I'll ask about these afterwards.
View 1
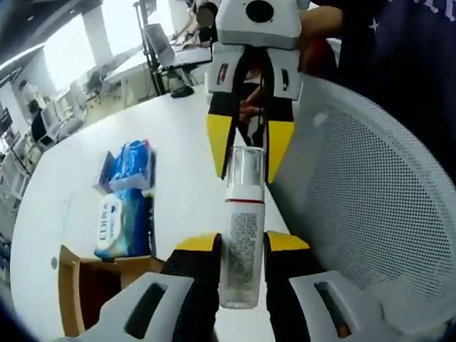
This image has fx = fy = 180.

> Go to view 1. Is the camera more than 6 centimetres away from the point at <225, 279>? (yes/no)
yes
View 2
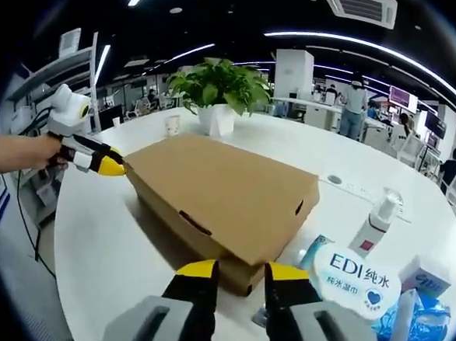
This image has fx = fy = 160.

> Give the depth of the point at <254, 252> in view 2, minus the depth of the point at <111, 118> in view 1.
-56.5 centimetres
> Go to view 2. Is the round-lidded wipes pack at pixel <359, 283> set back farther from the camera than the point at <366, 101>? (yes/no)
no
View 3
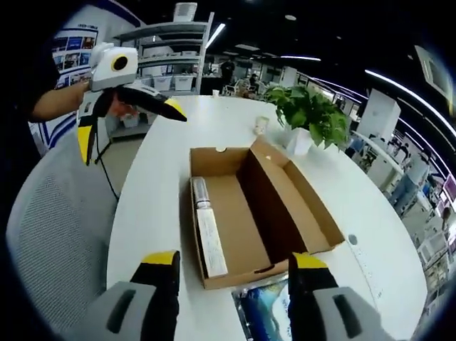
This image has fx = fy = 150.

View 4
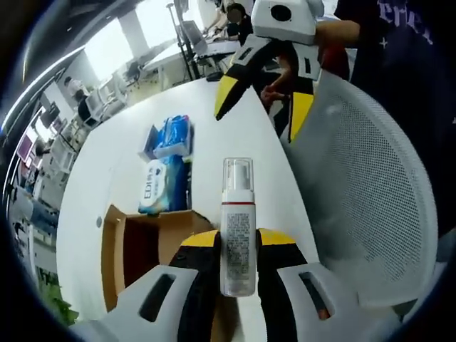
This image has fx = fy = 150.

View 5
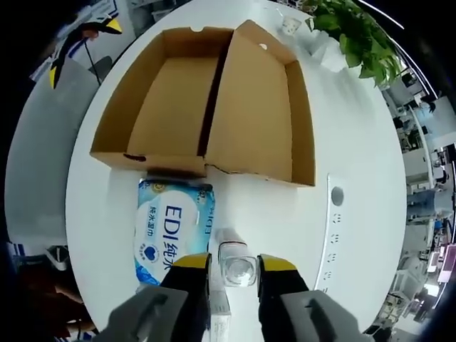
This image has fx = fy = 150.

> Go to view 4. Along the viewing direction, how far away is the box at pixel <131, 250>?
about 20.5 centimetres
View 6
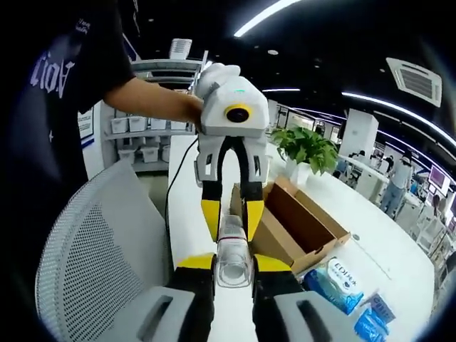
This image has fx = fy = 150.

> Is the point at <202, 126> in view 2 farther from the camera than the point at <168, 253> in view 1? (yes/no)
yes
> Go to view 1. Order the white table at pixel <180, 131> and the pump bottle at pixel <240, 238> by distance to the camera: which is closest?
the pump bottle
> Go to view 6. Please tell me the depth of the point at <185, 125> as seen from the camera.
about 213.7 centimetres
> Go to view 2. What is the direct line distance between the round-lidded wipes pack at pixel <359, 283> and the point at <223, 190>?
about 16.3 centimetres
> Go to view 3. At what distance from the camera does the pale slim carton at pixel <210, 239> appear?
about 20.8 centimetres
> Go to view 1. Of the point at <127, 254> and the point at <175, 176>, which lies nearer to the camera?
the point at <127, 254>
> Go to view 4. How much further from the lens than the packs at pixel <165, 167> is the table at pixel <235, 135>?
about 11.3 centimetres
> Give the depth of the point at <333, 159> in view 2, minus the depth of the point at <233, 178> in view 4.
33.6 centimetres
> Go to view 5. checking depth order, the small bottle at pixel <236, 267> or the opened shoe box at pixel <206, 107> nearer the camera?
the small bottle
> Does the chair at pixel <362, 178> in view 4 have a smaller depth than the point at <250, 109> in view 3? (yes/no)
yes
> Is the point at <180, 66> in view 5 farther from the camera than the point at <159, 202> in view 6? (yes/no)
no
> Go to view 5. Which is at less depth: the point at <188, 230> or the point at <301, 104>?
the point at <188, 230>
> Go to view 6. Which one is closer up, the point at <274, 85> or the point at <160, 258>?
the point at <160, 258>
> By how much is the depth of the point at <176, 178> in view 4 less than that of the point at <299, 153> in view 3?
30.5 centimetres
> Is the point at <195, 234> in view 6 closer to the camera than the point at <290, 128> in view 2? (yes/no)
yes
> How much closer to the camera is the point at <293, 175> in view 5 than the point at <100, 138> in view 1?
33.3 centimetres
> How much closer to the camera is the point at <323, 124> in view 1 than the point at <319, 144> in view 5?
4.2 centimetres
